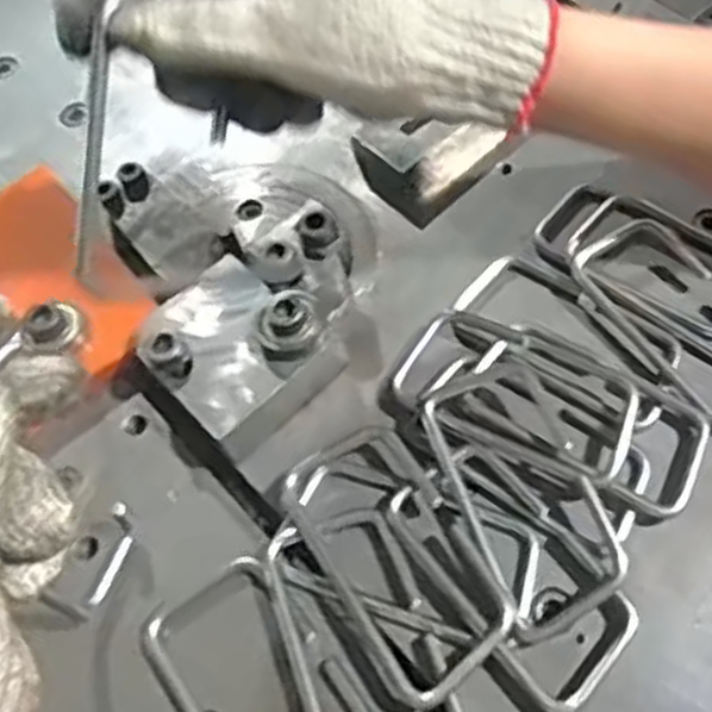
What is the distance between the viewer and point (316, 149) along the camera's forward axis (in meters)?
0.471

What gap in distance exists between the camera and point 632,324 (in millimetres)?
398

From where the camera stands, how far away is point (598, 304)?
0.404 metres

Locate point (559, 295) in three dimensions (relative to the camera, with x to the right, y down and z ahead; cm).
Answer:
(9.7, -2.9, 41.7)

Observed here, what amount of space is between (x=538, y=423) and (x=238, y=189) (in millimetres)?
204

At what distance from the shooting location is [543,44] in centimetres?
30.7

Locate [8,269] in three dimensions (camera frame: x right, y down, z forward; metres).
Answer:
(-0.161, -0.044, 0.457)

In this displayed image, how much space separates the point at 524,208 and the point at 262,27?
19.0 cm

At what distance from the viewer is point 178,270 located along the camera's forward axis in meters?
0.431

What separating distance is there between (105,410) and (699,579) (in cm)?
26.7

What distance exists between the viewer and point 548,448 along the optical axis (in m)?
0.374

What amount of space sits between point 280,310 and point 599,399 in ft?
0.469

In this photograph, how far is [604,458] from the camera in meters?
0.380

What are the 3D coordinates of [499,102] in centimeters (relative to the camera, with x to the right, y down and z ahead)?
(5.4, -9.5, 32.2)

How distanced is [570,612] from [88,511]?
0.203m

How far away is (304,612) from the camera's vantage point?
14.69 inches

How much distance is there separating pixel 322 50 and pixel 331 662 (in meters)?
0.227

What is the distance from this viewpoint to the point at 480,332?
403 millimetres
